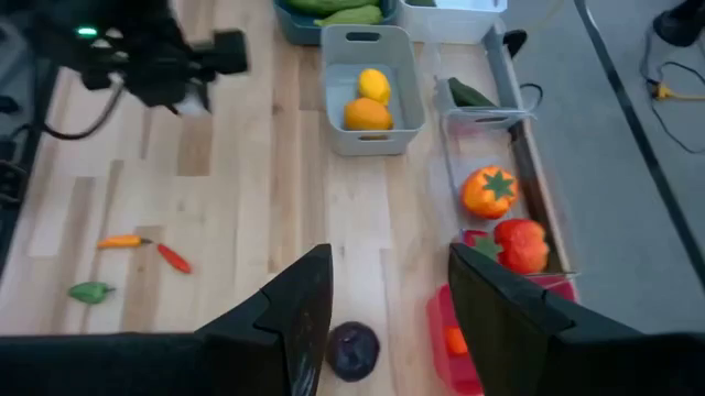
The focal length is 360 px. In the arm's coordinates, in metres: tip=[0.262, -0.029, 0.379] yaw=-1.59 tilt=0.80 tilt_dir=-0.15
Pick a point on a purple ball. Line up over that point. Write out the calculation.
Purple ball: pixel (355, 351)
Going straight down, the gripper lands at: (324, 340)
Error right in the picture ≈ 0.032 m
Error up in the picture ≈ -0.015 m
Picture right, in the arm's axes = (cos(yaw), sin(yaw)) = (cos(-1.59), sin(-1.59)) = (-0.019, -1.000)
Picture up, in the arm's axes = (-sin(yaw), cos(yaw)) = (1.000, -0.019)
Move = error right × picture right + error up × picture up = 0.032 × (-0.019, -1.000) + (-0.015) × (1.000, -0.019) = (-0.016, -0.032) m
New position = tip + move = (0.262, -0.029) + (-0.016, -0.032) = (0.246, -0.061) m
Distance to move = √((-0.016)² + (-0.032)²) = 0.036 m
Already lined up (within 0.02 m)? 0.036 ≥ 0.02, so no
